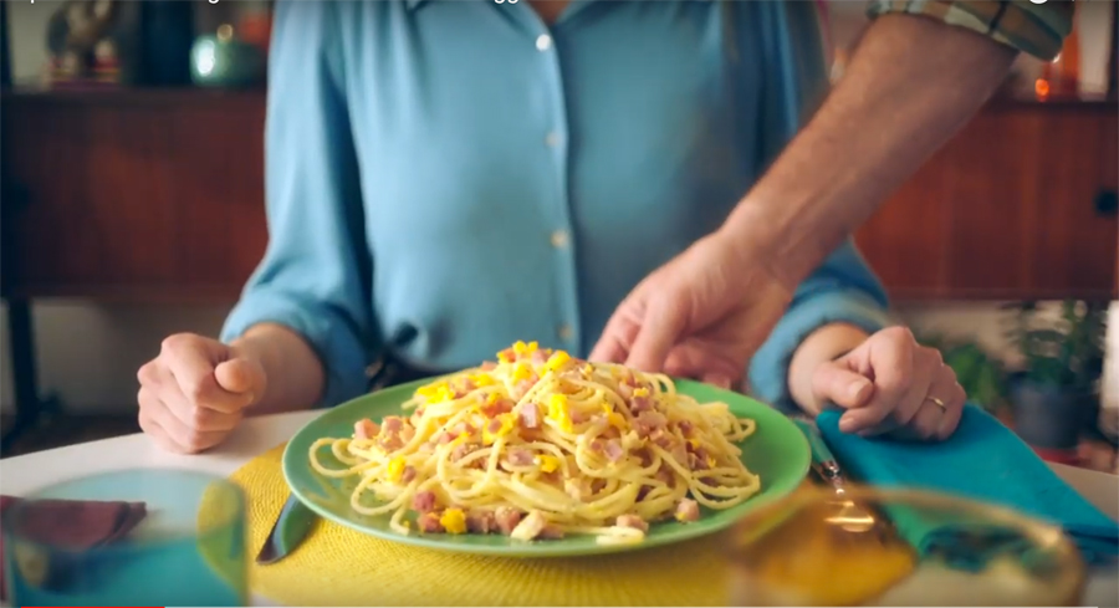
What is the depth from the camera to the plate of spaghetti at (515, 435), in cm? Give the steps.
Opposite edges: (286, 448), (810, 448)
Actual size across the view ≈ 31.4 cm
Size in pixels = 810 - 286 = 524 px
Focal length ≈ 960 px
Depth = focal length * actual size / size in pixels = 960 * 31.4 / 524 = 57.5 cm
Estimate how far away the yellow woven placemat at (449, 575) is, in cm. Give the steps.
Opposite edges: (250, 535), (723, 535)
Actual size across the view ≈ 23.0 cm
Size in pixels = 723 - 250 = 473 px
Depth = focal length * actual size / size in pixels = 960 * 23.0 / 473 = 46.7 cm
